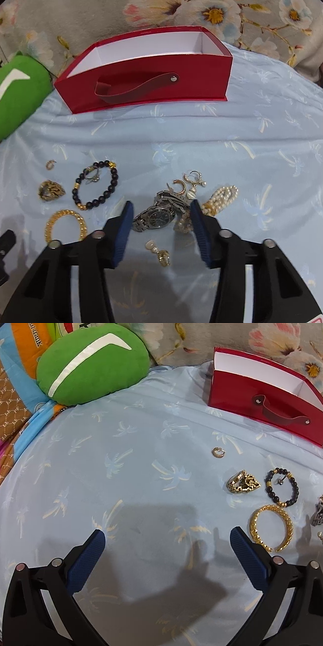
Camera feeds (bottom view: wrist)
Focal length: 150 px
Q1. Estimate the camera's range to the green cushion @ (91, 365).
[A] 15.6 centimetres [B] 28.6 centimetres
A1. B

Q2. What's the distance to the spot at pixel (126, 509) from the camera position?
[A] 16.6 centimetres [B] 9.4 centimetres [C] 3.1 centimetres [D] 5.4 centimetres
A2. A

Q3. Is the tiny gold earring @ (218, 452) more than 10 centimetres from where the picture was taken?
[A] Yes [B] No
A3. A

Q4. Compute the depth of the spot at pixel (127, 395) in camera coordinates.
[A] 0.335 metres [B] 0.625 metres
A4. A

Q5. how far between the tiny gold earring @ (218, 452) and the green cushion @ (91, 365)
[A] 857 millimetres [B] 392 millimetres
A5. B

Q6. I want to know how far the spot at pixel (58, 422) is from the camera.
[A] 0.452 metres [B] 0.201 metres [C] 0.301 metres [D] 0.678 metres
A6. C

